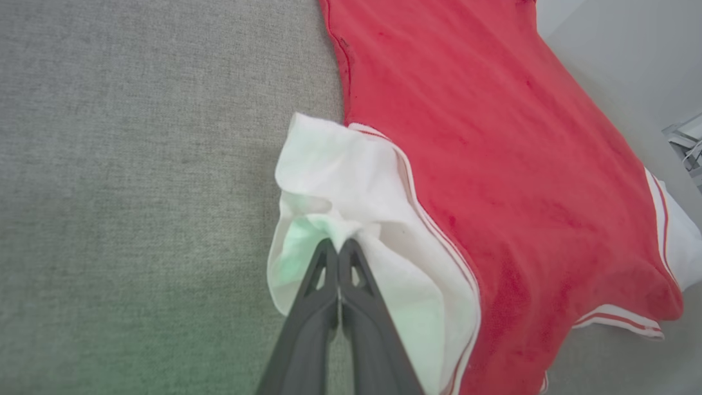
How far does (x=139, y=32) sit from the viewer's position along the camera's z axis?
0.16 meters

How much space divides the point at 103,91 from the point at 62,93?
0.052 feet

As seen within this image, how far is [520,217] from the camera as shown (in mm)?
210

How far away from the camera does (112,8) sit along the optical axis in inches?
6.22

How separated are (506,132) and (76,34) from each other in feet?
0.92

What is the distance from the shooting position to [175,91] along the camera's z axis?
5.86 inches

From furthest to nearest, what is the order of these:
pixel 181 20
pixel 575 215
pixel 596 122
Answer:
1. pixel 596 122
2. pixel 575 215
3. pixel 181 20

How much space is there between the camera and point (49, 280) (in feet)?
0.34

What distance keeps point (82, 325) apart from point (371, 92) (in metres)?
0.18

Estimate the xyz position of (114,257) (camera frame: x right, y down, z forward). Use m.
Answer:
(-0.089, 0.023, 0.115)

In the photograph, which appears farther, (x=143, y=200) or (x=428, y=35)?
(x=428, y=35)

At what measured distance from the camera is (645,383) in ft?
0.68

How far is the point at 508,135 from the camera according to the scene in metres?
0.25

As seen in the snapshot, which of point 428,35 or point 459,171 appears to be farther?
point 428,35

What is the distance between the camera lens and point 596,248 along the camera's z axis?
0.22 m

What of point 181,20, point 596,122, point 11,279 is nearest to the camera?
point 11,279

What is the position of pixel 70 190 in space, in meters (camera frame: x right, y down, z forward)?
(-0.108, -0.003, 0.116)

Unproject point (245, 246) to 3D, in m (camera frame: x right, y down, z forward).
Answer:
(-0.045, 0.021, 0.135)

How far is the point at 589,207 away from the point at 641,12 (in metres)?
0.80

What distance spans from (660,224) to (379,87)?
29.7cm

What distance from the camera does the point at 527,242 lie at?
0.645 feet

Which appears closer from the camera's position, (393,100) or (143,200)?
(143,200)

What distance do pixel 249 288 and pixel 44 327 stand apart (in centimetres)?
6.9
